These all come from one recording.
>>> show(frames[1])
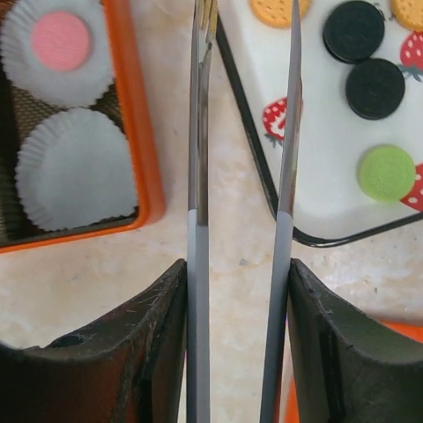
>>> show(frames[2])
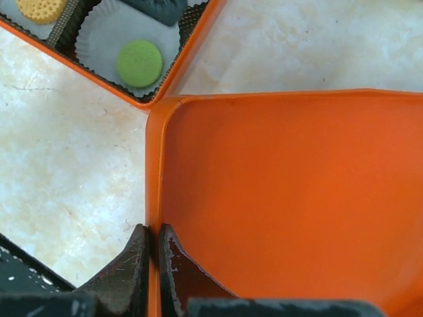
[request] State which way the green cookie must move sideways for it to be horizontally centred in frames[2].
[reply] right
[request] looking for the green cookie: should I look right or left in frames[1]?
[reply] right
